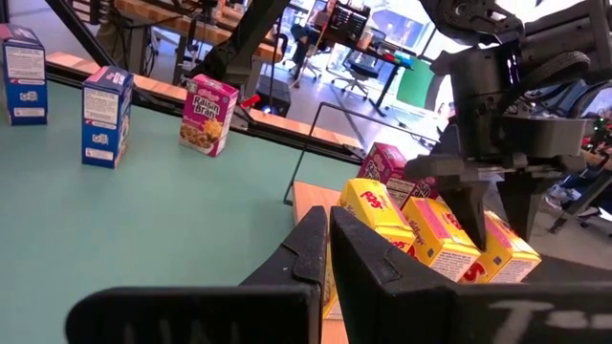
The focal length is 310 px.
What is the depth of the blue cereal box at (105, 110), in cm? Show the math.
Real size ≈ 13.5 cm
Endpoints: (101, 166), (109, 67)
Apparent size = sqrt((109 - 101)^2 + (166 - 67)^2) = 99 px
Depth = focal length * real size / apparent size = 310 * 13.5 / 99 = 42.3 cm
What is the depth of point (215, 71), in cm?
56.2
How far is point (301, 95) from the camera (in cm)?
378.0
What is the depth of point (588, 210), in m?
3.418
